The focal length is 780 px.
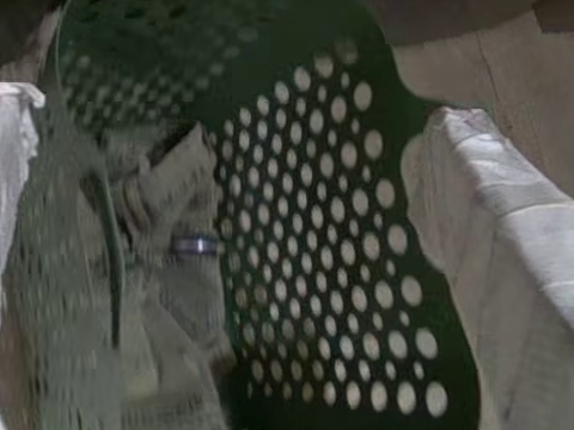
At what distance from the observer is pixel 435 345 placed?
0.566 meters

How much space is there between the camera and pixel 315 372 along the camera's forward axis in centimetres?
67.6

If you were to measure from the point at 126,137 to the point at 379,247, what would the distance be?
28.0 cm

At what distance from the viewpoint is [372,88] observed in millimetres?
575

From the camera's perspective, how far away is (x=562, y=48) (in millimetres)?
1231

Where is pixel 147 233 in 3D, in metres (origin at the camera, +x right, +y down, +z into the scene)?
(-0.134, 0.017, 0.730)

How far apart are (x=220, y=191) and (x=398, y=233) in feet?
0.749

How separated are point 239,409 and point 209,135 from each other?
0.857 feet

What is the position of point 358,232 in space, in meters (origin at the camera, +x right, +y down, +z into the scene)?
(0.051, 0.012, 0.609)

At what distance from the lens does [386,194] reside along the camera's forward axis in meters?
0.581

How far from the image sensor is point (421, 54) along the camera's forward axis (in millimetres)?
1072

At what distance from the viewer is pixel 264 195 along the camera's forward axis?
0.690m

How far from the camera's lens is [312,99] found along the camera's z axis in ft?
2.046

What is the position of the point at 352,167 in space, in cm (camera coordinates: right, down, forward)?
(4.7, -3.7, 60.9)

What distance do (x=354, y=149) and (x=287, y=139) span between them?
0.073 metres

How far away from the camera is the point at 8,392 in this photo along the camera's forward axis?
67.6cm
